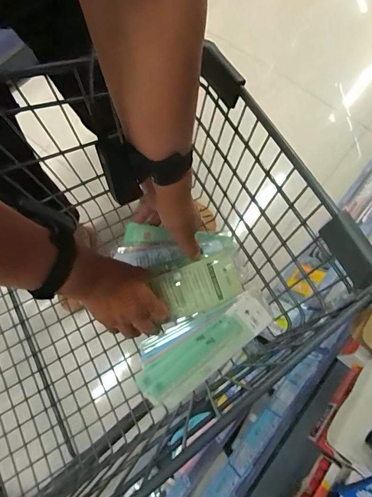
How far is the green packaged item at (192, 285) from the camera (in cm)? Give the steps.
Opposite edges: (162, 301), (239, 267)
Actual span ≈ 12.9 cm
Span in the image = sqrt((239 - 162)^2 + (301 - 267)^2) = 84 px
Focal length ≈ 350 px
Depth = focal length * actual span / span in the image = 350 * 12.9 / 84 = 53.8 cm
